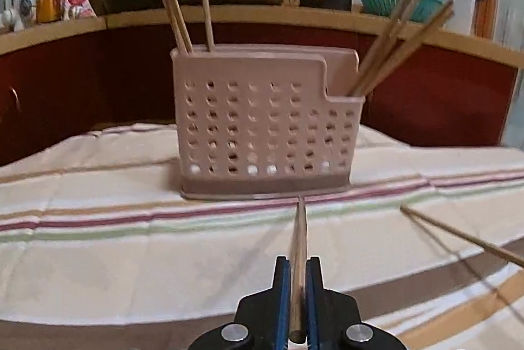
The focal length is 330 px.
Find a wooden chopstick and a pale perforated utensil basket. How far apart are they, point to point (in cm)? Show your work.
Wooden chopstick: pixel (519, 260), depth ~ 26.0 cm
Pale perforated utensil basket: pixel (266, 125), depth ~ 30.7 cm
Gap in the image plane ~ 27.0 cm
Depth gap = 30.7 - 26.0 = 4.7 cm
Total distance = sqrt(gap in the image plane**2 + depth gap**2) = sqrt(27.0**2 + 4.7**2) = 27.4 cm
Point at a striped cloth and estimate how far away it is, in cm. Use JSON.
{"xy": [68, 257], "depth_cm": 23.8}
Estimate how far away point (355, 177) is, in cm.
40.3
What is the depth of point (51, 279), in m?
0.213
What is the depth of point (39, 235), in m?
0.253
